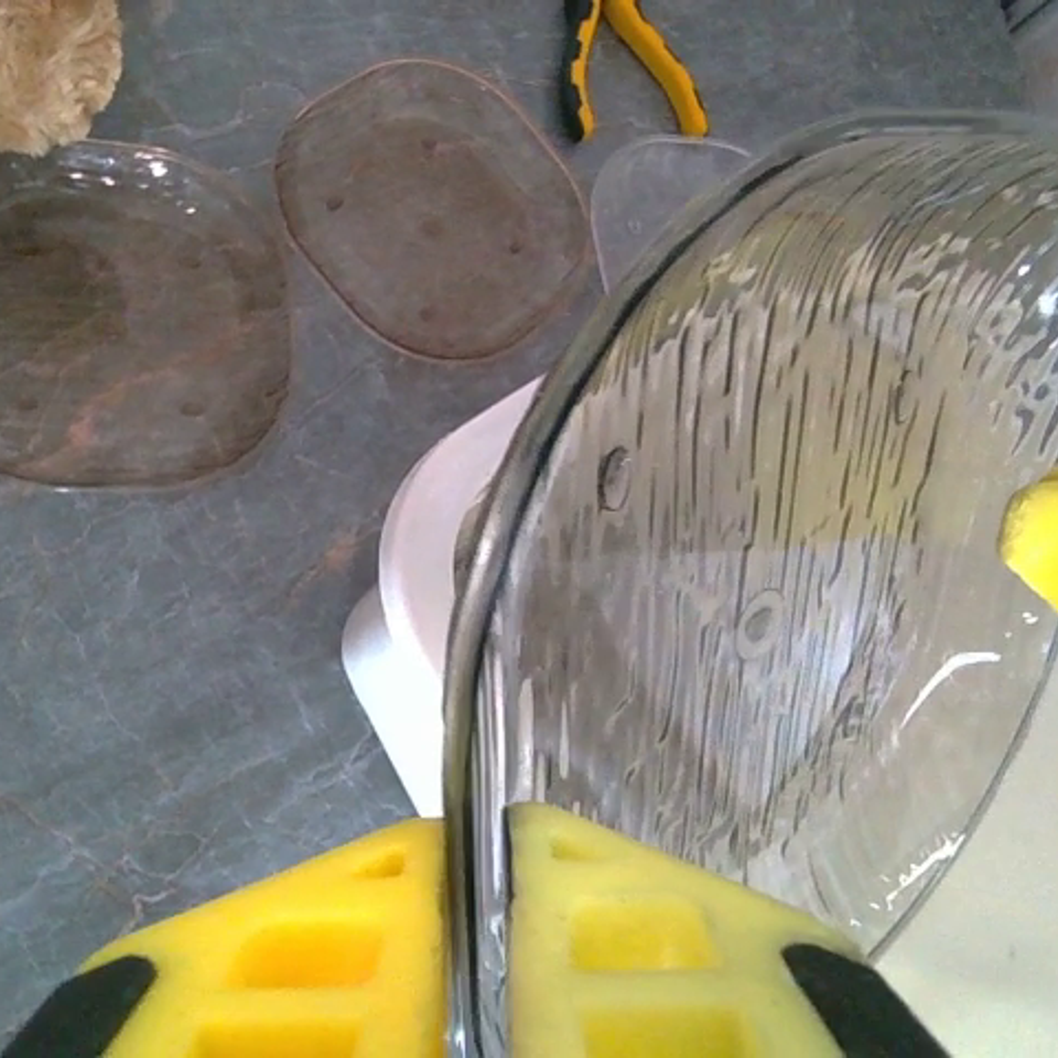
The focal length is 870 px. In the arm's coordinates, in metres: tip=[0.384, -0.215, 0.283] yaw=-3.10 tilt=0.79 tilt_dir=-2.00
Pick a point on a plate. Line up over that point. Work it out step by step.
Plate: pixel (801, 549)
Where the gripper would land: (213, 773)
Error right in the image ~ 0.063 m
Error up in the image ~ 0.041 m
Image right, in the arm's axes = (cos(yaw), sin(yaw)) = (cos(-3.10), sin(-3.10)) = (-0.999, -0.042)
Image up, in the arm's axes = (-sin(yaw), cos(yaw)) = (0.042, -0.999)
Move = error right * image right + error up * image up = 0.063 * (-0.999, -0.042) + 0.041 * (0.042, -0.999) = (-0.061, -0.044) m
Goal = tip + move = (0.384, -0.215) + (-0.061, -0.044) = (0.323, -0.259) m
Distance to move = sqrt((-0.061)**2 + (-0.044)**2) = 0.075 m
Lined up to begin with (within 0.02 m)? 0.075 >= 0.02, so no
